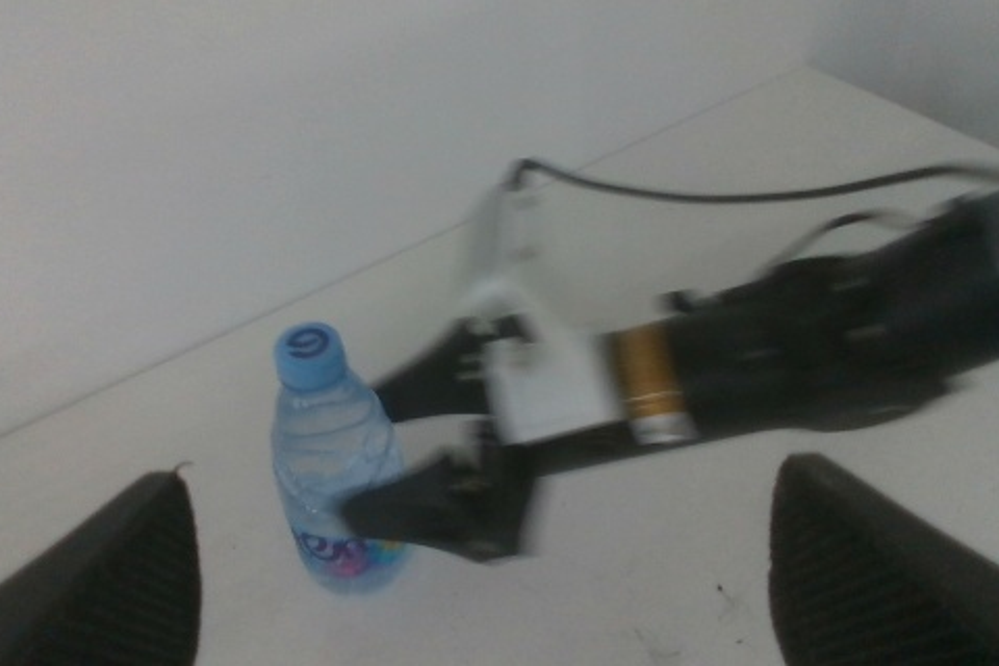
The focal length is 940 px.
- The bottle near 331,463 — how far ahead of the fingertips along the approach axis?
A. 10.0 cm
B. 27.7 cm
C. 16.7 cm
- B. 27.7 cm
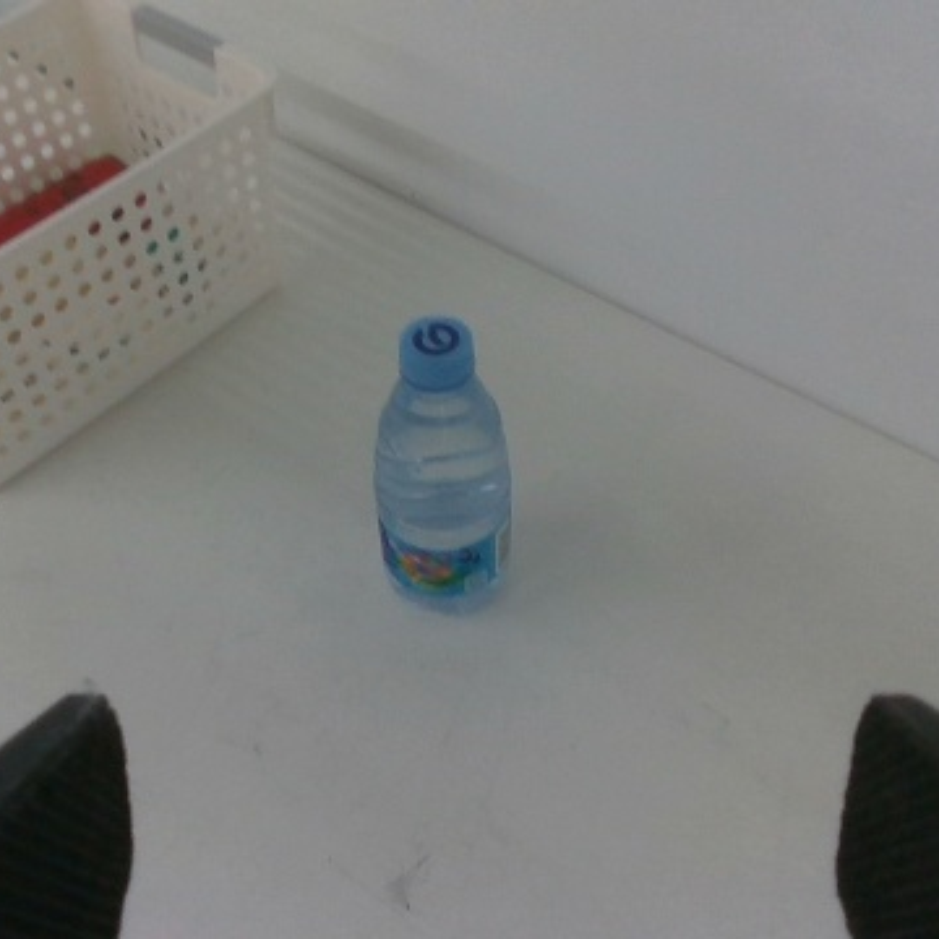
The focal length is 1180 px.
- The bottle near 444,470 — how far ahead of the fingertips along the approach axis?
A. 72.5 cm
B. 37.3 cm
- B. 37.3 cm
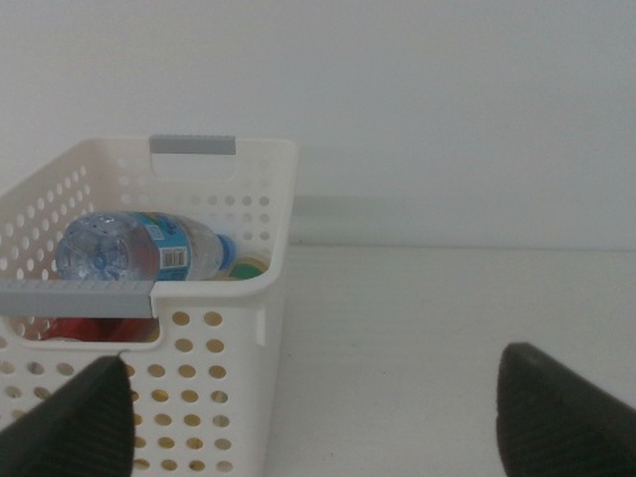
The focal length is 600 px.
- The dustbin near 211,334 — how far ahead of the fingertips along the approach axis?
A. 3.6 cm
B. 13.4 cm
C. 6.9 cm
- B. 13.4 cm
